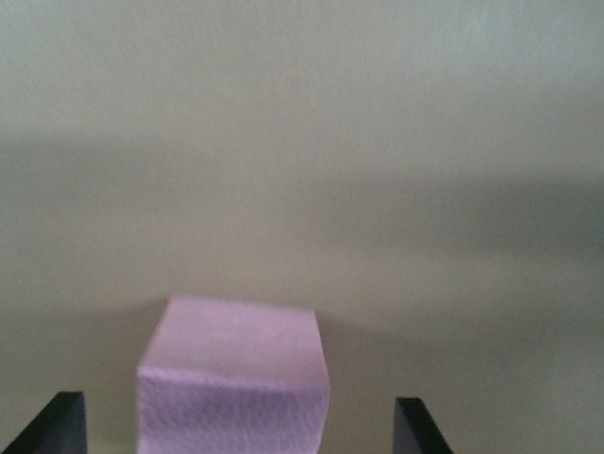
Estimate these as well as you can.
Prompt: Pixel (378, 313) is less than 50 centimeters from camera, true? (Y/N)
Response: Y

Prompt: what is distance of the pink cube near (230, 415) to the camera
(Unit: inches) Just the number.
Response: 6.3

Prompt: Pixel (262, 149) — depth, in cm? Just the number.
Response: 20.1

